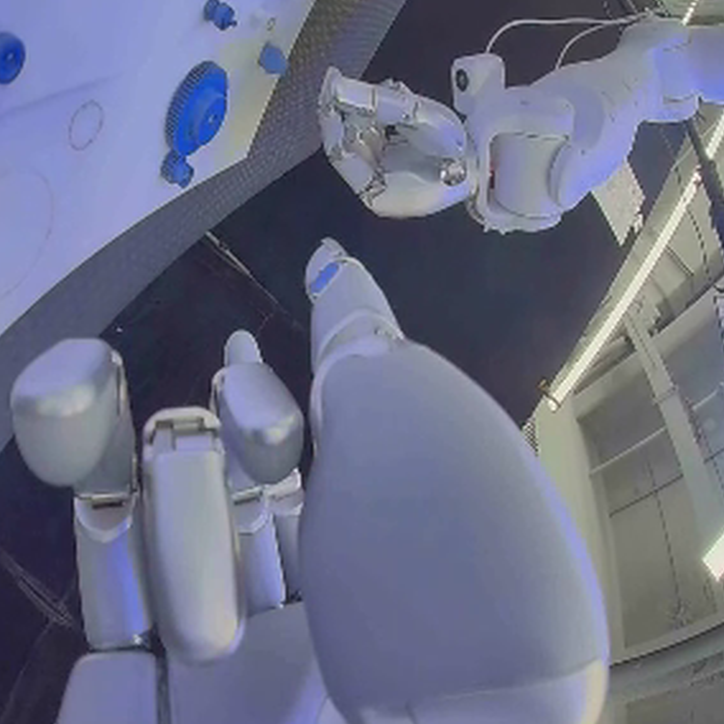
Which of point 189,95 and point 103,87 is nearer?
point 103,87

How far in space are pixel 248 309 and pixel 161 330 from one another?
0.831ft

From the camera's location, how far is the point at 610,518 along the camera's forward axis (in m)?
2.333

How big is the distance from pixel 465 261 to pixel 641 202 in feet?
2.571

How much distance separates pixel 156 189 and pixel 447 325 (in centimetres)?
100.1

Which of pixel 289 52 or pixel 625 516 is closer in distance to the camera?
pixel 289 52

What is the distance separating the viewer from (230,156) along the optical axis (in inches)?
13.68

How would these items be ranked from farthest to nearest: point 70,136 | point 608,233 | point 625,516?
point 625,516 > point 608,233 > point 70,136

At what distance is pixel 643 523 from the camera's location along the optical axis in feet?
6.798

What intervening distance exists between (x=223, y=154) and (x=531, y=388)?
121.6 centimetres

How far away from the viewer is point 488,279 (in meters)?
1.101

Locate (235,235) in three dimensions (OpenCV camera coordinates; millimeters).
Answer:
(-384, -316, 994)

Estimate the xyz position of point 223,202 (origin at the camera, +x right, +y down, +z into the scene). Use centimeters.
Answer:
(-18.0, -17.0, 41.3)

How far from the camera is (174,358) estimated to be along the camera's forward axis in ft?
2.508

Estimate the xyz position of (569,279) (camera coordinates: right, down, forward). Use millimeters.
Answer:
(746, -248, 1106)

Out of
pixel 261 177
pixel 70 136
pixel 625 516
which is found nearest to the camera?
pixel 70 136

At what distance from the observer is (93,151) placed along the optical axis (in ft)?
0.480

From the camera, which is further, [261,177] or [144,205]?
[261,177]

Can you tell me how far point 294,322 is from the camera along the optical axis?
103.6 centimetres

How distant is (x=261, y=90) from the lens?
12.27 inches

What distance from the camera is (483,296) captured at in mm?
1118

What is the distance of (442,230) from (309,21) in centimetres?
81.5

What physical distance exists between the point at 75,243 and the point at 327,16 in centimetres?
33.5
